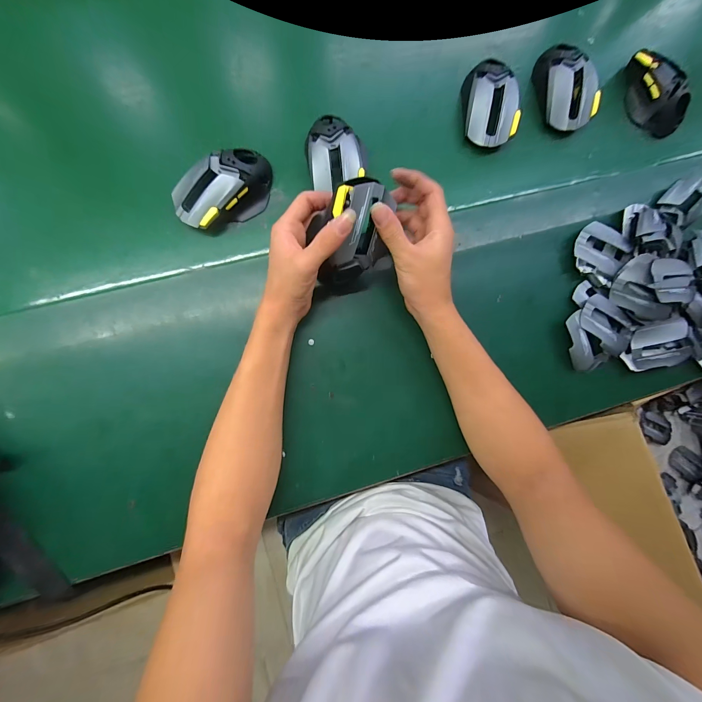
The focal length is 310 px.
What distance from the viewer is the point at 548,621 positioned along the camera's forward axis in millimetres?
215

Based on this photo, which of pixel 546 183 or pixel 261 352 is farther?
pixel 546 183

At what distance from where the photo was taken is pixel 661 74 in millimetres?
406

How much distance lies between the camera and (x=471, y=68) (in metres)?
0.401

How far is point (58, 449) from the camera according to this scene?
1.106ft

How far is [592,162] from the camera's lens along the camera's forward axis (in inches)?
16.78

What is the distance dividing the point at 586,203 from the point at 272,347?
0.448m

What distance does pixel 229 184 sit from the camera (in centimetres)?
33.9

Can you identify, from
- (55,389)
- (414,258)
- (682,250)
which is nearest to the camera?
(414,258)

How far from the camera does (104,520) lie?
348mm

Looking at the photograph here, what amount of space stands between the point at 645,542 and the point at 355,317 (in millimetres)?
510

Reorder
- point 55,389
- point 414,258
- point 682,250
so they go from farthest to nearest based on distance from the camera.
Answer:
point 682,250
point 55,389
point 414,258

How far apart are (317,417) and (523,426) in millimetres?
225

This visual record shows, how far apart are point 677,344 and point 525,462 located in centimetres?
28.8

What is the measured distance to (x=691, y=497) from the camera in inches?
25.27

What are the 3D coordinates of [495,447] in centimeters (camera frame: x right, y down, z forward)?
(15.6, 10.5, 33.6)

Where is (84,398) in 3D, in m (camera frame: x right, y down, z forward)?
(-0.293, 0.052, 0.341)

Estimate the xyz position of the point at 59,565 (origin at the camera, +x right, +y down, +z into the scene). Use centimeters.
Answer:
(-31.8, 23.4, 33.9)

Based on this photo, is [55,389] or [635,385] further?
[635,385]

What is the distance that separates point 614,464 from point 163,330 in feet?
2.099

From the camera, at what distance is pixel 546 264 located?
403 millimetres

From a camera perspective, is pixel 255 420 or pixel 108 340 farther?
pixel 108 340

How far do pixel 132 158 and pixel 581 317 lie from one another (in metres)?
1.164
